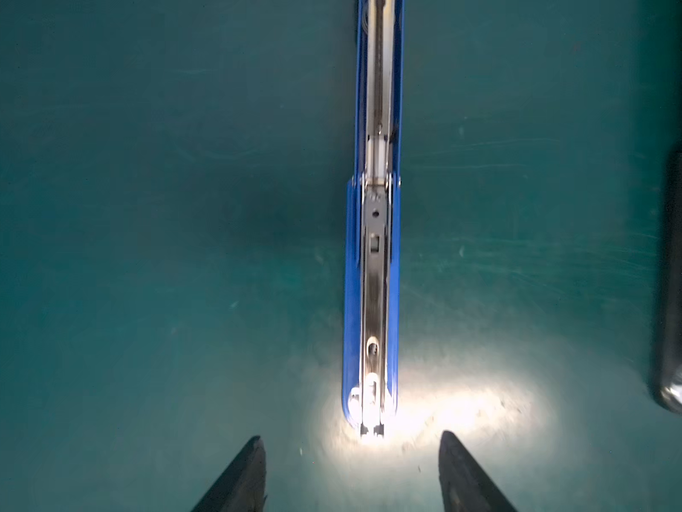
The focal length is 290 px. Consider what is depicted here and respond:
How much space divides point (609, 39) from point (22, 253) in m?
0.39

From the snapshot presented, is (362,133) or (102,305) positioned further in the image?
(102,305)

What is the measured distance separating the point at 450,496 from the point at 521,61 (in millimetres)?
211

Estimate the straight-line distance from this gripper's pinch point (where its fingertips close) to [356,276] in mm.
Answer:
90

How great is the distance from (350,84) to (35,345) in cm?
27.1

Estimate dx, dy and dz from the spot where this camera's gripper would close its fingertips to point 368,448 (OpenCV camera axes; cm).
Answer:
(1.7, 7.0, 10.4)

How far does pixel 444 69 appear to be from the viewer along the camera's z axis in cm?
17.7

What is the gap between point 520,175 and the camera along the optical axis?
0.582 ft

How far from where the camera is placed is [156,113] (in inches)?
7.47

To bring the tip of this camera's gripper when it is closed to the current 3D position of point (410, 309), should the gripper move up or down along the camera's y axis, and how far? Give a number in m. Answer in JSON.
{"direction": "up", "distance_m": 0.023}

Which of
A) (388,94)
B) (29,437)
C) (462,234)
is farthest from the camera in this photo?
(29,437)

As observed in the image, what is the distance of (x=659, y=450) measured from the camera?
181 mm

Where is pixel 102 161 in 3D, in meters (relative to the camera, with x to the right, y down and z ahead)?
(-0.152, -0.056, 0.194)

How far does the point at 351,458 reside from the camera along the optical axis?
195mm

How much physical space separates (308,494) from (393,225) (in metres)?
0.19

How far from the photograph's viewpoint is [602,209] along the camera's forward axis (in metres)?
0.17

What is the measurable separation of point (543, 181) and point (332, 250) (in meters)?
0.14

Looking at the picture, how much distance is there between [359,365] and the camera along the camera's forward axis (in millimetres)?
164

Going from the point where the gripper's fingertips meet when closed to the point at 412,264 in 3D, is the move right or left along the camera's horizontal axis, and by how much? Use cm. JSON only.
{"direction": "right", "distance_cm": 4.5}

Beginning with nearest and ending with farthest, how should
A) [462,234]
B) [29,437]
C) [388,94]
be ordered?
[388,94] < [462,234] < [29,437]

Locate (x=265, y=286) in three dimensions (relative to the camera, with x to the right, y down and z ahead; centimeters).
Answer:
(-5.0, 2.0, 19.2)

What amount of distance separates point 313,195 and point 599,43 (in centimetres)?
18.7

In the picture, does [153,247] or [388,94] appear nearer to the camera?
[388,94]

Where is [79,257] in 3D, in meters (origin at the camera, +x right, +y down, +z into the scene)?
(-0.175, 0.002, 0.199)

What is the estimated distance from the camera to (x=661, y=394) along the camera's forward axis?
0.578ft

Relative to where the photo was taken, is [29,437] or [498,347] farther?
[29,437]

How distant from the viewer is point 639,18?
0.551 feet
